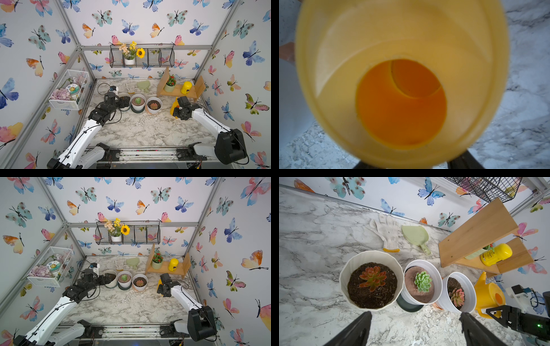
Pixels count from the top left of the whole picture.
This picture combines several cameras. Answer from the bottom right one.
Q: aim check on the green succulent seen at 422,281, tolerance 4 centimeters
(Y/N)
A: N.
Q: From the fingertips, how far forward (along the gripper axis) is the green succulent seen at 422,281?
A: Roughly 16.8 centimeters.
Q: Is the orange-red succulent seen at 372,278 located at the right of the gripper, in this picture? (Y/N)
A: N.
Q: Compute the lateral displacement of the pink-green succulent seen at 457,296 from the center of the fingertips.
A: Right by 14.2 centimeters.
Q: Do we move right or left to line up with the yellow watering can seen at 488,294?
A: Right.
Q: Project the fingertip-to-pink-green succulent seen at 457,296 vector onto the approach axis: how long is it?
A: Roughly 18.1 centimeters.
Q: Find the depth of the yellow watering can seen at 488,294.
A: Roughly 36.8 centimeters.
